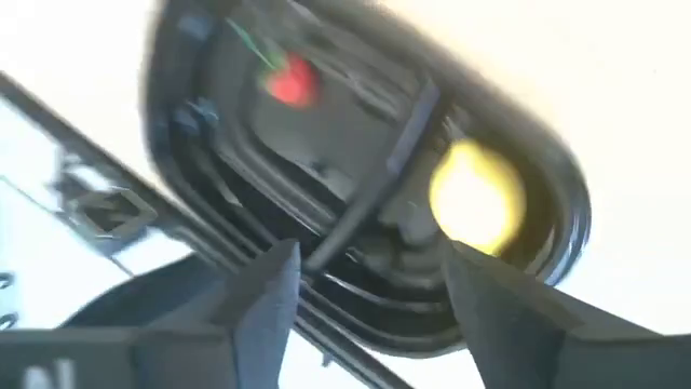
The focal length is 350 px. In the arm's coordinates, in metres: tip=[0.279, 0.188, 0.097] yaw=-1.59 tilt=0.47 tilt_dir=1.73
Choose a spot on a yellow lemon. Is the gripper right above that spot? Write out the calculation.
Yellow lemon: at (476, 185)
Going straight down, the gripper lands at: (434, 175)
Gap right in the image ≈ 0.019 m
Gap up in the image ≈ 0.000 m
Image right, in the arm's axes = (cos(yaw), sin(yaw)) = (cos(-1.59), sin(-1.59)) = (-0.019, -1.000)
Image up, in the arm's axes = (-sin(yaw), cos(yaw)) = (1.000, -0.019)
Move = gap right × image right + gap up × image up = 0.019 × (-0.019, -1.000) + 0.000 × (1.000, -0.019) = (0.000, -0.019) m
New position = tip + move = (0.279, 0.188) + (0.000, -0.019) = (0.279, 0.169) m
Length of the move = √(0.000² + (-0.019)²) = 0.019 m
Lined up (within 0.02 m)? 0.019 < 0.02, so yes
